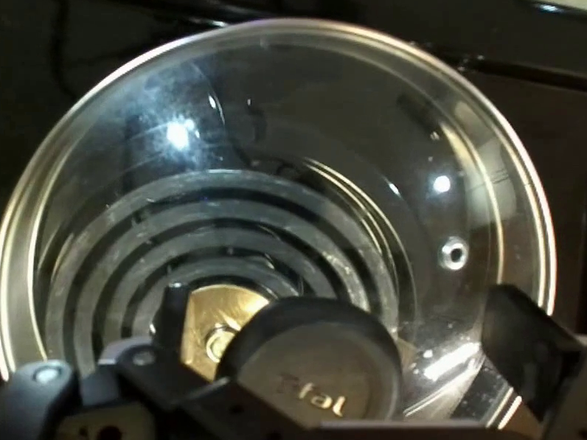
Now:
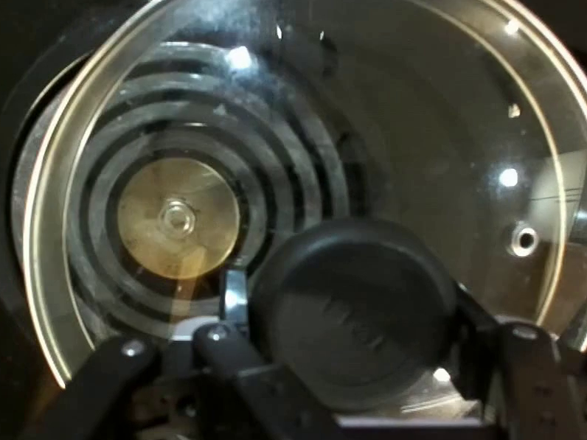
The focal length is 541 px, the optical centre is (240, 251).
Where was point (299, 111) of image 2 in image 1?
[331, 218]
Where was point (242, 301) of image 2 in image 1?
moved
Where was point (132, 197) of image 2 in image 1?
hidden
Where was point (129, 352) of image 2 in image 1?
on the gripper
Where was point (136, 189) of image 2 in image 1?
hidden
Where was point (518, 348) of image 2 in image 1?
on the gripper
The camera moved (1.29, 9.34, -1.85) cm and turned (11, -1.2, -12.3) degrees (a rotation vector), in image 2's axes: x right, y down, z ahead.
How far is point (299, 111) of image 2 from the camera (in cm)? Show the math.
Same point in image 1: (331, 218)
Lens distortion: small
Without the rotation = (331, 218) rotated by (-11, 1.2, 12.3) degrees = (337, 343)
Shift in y = 343 − 111 = 232 px
Pixels from centre = 343 − 251 = 92 px
Depth = (focal length × move down − pixels from centre × move ahead) / shift = (541 × 9.34 − 92 × (-1.85)) / 232 = (5052.94 − (-170.2)) / 232 = 5223.14 / 232 = 22.5 cm
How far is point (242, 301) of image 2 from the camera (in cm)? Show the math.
Same point in image 1: it moved, so can't triangulate
Depth ≈ 14.6 cm
